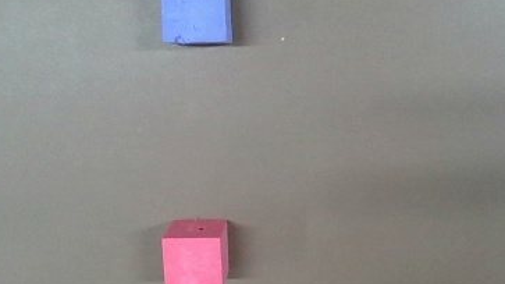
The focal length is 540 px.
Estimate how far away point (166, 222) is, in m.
0.601
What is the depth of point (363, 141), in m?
0.584
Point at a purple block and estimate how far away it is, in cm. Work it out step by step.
Location: (196, 17)
Edge pixels: (162, 11), (230, 11)
Apparent span = 230 - 162 = 68 px
Real span ≈ 6.4 cm
Distance from the camera = focal length * real span / apparent span = 540 * 6.4 / 68 = 50.8 cm
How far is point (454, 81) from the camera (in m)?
0.573
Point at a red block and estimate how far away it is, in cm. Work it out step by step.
Location: (194, 244)
Edge pixels: (163, 256), (227, 256)
Apparent span = 227 - 163 = 64 px
Real span ≈ 6.5 cm
Distance from the camera = focal length * real span / apparent span = 540 * 6.5 / 64 = 54.8 cm
